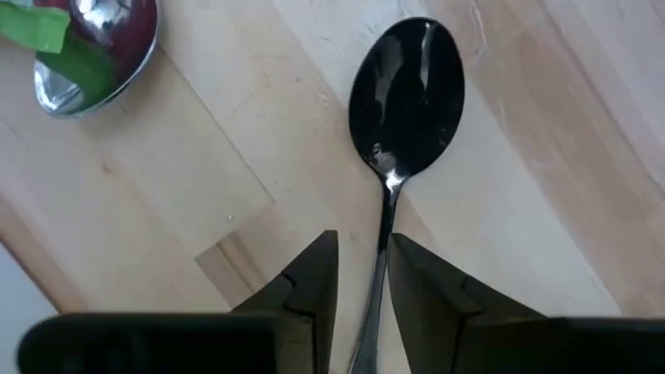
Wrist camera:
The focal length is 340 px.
The tool-frame vertical offset from the gripper line to the black spoon comes out to 2 in up.
In the wrist camera view, aligning the jaws with the thin metal handle takes a move of 0 in right and 2 in down.
Measured against the claw, the black spoon lies right.
